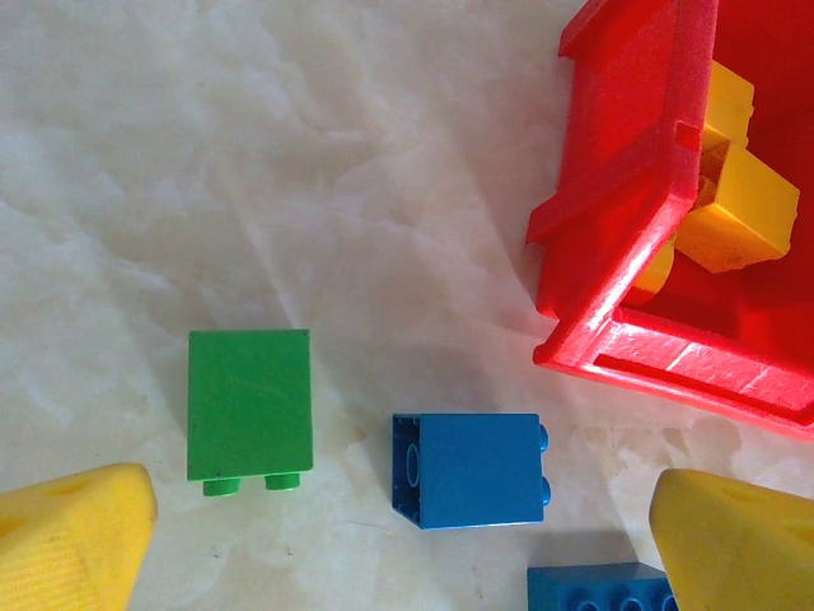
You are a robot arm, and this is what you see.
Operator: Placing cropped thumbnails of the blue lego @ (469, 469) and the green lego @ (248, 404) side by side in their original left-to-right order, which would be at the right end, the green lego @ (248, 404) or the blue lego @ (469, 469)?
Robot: The blue lego
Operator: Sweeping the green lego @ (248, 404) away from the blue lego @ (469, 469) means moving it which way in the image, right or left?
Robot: Left
